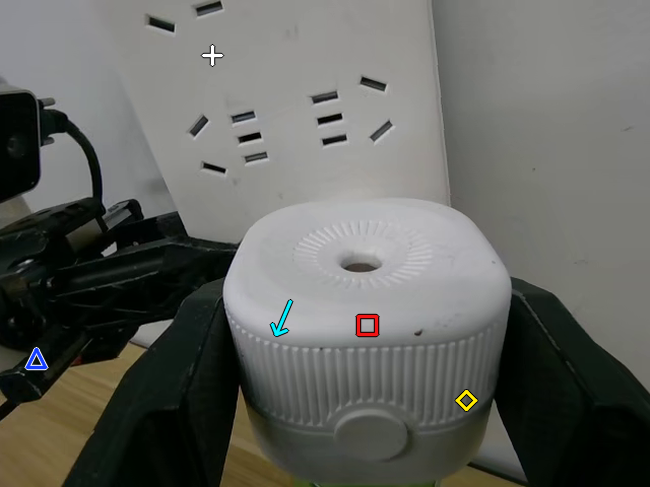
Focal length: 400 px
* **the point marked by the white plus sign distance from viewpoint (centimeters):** 10.2
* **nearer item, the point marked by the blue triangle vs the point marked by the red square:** point marked by the red square
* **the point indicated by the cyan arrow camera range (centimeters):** 6.5
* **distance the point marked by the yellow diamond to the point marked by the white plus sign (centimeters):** 9.9
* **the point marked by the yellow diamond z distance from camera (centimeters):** 6.9
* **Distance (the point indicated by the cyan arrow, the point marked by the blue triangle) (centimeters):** 10.3
